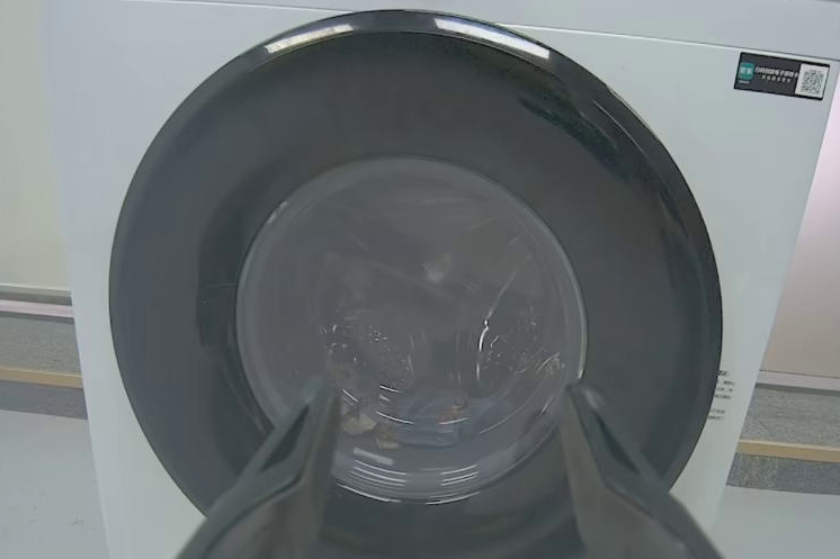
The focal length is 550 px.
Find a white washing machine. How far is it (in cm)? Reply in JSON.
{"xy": [438, 159], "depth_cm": 39.6}
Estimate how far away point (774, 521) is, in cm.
105.1
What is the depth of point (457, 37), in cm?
34.3
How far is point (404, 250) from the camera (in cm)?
45.6
